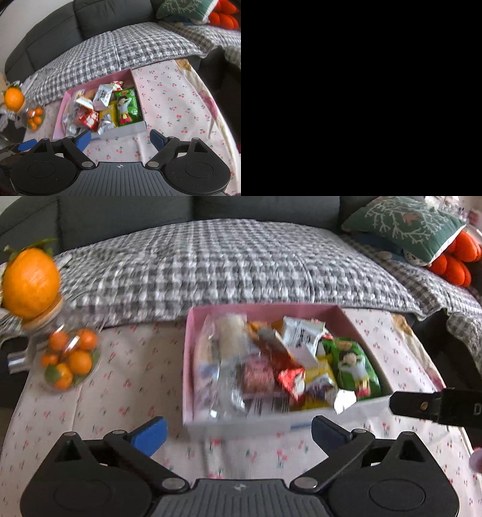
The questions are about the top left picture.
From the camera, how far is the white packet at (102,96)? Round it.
About 30 cm from the camera.
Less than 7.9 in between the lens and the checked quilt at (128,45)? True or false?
false
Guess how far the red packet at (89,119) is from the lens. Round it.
Maybe 26 cm.
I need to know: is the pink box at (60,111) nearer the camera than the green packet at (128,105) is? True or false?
false
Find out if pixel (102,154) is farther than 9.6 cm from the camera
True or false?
true
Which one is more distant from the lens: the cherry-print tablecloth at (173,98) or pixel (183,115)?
I think the cherry-print tablecloth at (173,98).
